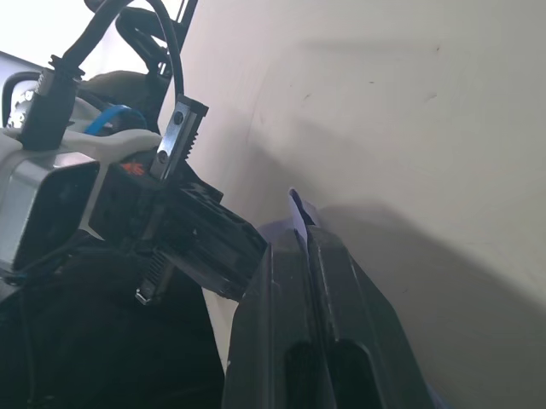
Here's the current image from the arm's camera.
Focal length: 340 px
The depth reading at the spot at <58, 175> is 11.6 cm.
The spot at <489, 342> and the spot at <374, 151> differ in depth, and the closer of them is the spot at <489, 342>.
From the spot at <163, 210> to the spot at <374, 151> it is 9.8 cm.
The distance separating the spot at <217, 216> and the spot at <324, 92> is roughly 8.3 cm.
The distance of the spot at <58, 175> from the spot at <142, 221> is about 4.5 cm.
